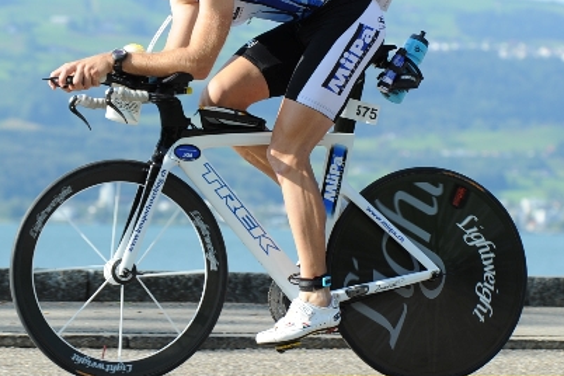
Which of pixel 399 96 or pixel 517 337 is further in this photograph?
pixel 517 337

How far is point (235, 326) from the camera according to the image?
17686 mm

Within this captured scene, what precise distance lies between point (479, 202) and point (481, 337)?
561 mm

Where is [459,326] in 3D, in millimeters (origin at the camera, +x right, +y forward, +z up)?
(730, 12625, -568)

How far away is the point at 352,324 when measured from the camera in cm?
1249

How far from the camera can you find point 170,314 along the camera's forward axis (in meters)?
12.3

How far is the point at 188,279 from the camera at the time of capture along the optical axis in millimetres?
12512

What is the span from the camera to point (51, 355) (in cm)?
1177

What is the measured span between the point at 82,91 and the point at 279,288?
1.34 meters

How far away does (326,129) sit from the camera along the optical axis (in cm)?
1216

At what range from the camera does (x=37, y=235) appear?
11.7m

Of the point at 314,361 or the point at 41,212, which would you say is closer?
the point at 41,212

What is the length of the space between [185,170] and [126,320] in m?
0.65

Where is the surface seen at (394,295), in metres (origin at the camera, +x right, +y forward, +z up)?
(0.46, 12.58, -0.44)

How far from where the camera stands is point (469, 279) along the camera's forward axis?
1269 cm

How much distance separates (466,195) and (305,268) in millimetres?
874

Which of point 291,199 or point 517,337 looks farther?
point 517,337

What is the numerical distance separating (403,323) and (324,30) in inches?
49.8

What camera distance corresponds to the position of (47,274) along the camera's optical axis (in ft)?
39.0

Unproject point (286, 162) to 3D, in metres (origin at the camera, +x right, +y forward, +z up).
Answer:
(0.02, 12.10, 0.10)

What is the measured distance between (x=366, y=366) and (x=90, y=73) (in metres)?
2.94
